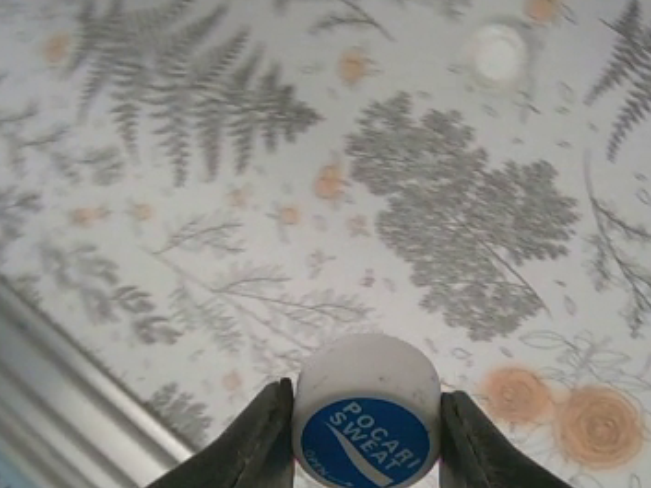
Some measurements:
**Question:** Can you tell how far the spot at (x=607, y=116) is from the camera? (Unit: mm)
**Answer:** Depth: 327 millimetres.

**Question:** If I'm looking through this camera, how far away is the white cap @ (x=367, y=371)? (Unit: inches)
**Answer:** Approximately 5.2 inches.

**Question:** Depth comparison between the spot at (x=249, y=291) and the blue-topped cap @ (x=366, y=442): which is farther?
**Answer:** The more distant is the spot at (x=249, y=291).

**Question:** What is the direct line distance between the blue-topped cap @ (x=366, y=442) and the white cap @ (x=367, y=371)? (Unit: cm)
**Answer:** approx 1.4 centimetres

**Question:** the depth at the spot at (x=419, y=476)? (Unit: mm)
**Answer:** I'd say 135 millimetres.

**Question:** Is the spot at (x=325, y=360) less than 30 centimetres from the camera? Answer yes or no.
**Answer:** Yes.

